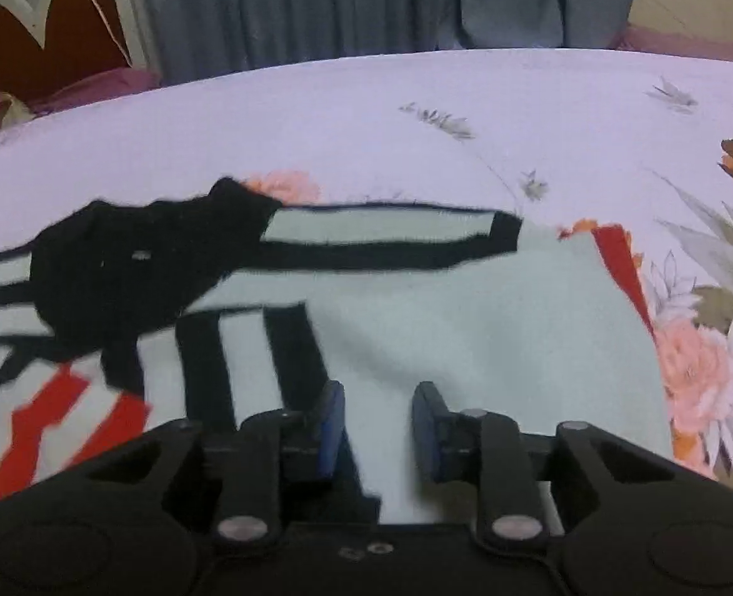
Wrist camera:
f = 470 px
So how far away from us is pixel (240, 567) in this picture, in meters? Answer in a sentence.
Looking through the camera, pixel (240, 567) is about 0.050m away.
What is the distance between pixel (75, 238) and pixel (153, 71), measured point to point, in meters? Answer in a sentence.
The segment joining pixel (75, 238) and pixel (153, 71) has a length of 1.351m.
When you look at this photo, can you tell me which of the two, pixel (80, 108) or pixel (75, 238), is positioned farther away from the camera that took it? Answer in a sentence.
Of the two, pixel (80, 108) and pixel (75, 238), the farther is pixel (80, 108).
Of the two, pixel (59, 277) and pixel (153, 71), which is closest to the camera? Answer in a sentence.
Between pixel (59, 277) and pixel (153, 71), the lens is nearest to pixel (59, 277).
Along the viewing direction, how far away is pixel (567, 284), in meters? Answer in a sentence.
Pixel (567, 284) lies at roughly 0.178m from the camera.
